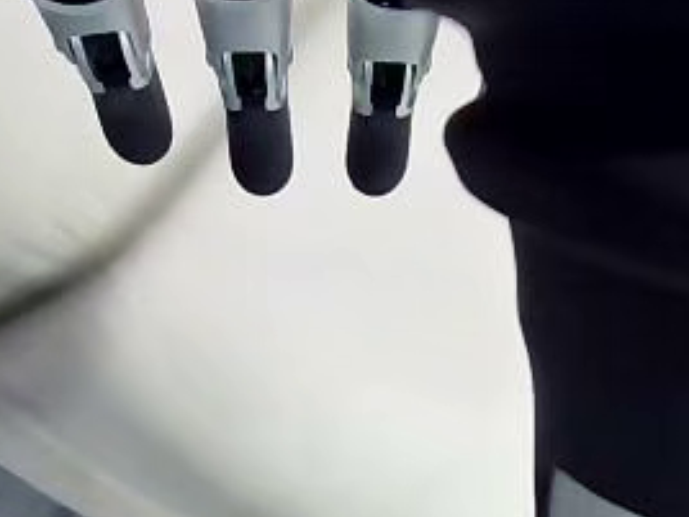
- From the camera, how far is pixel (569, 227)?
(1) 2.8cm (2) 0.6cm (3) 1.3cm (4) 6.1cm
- (4) 6.1cm
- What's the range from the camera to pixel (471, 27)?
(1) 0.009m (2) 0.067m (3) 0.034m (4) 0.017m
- (2) 0.067m
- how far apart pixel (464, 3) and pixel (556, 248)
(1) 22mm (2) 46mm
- (1) 22mm
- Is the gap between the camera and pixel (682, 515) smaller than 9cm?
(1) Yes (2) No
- (1) Yes
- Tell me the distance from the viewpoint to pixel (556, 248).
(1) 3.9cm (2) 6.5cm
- (2) 6.5cm
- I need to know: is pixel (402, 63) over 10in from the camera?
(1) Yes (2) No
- (2) No
